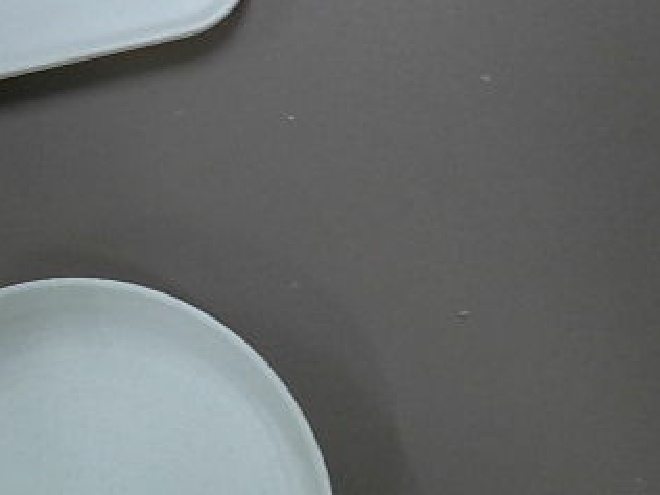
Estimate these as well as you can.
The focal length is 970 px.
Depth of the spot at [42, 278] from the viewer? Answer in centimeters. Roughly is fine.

38 centimeters.

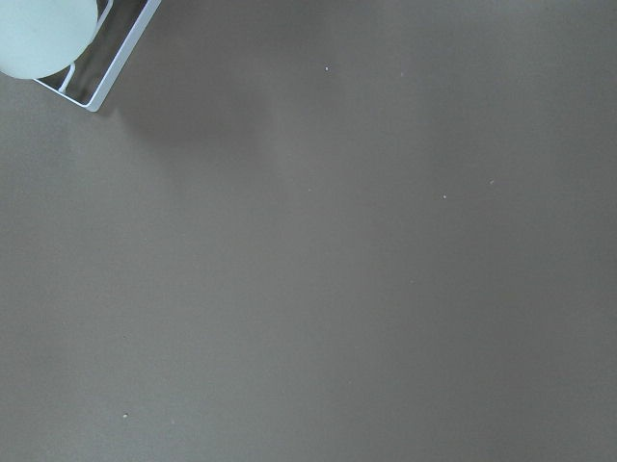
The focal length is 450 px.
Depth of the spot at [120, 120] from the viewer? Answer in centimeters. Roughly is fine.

36 centimeters.

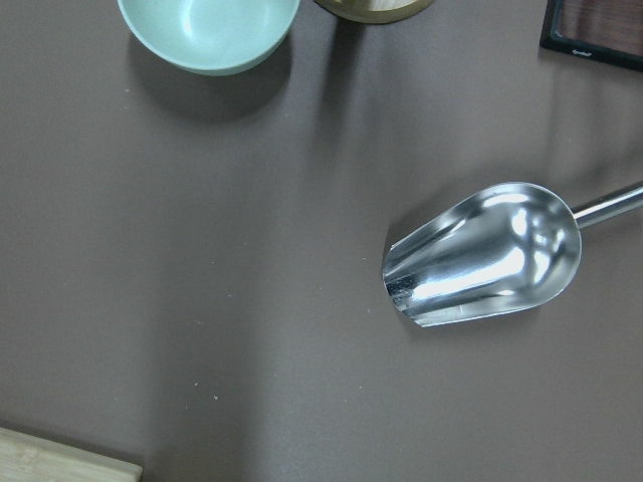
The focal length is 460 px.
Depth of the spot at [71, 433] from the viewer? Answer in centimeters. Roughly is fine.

37 centimeters.

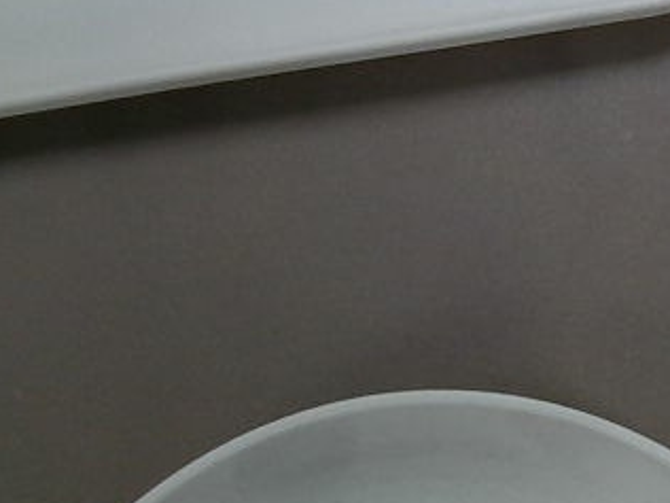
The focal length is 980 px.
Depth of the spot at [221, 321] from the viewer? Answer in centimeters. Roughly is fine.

24 centimeters.

